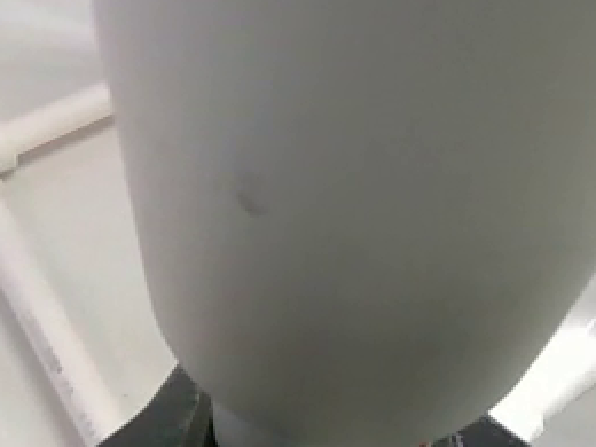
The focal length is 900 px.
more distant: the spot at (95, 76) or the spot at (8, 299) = The spot at (95, 76).
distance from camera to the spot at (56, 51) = 25.9 inches.
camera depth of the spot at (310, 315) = 2.8 inches.
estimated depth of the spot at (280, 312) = 2.8 inches.
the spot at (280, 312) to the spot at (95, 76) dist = 23.7 inches.
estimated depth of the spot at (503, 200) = 2.3 inches.
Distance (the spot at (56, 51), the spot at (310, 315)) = 24.7 inches.
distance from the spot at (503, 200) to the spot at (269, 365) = 1.2 inches.
